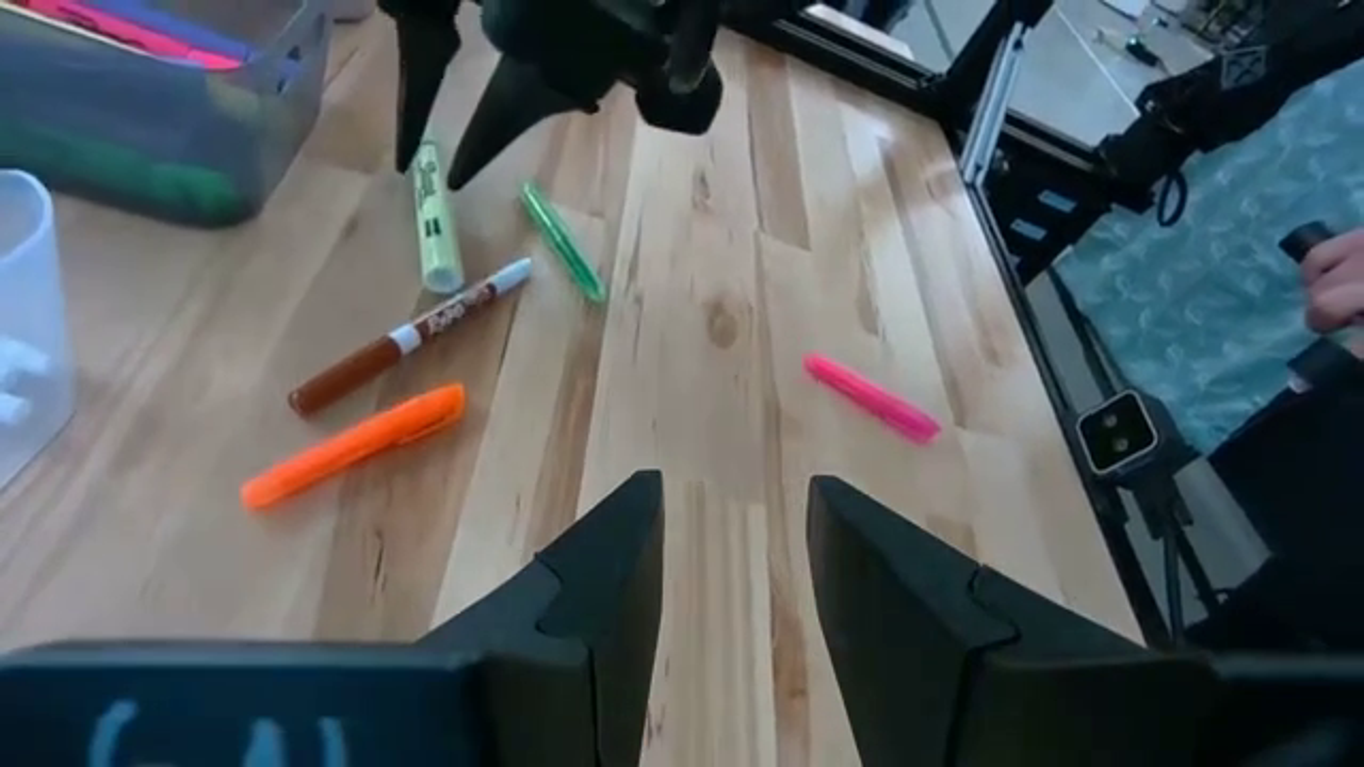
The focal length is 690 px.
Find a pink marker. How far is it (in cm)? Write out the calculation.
Location: (906, 418)
Edges: (808, 356), (932, 435)
Apparent span = √((932 − 808)² + (435 − 356)²) = 147 px
Real span ≈ 8.5 cm
Depth = focal length × real span / apparent span = 690 × 8.5 / 147 = 39.9 cm
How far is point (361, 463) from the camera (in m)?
0.261
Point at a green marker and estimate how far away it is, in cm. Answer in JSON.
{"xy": [542, 211], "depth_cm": 38.3}
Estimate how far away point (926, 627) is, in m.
0.068
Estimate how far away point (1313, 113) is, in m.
1.972
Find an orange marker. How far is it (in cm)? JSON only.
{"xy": [429, 412], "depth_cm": 27.5}
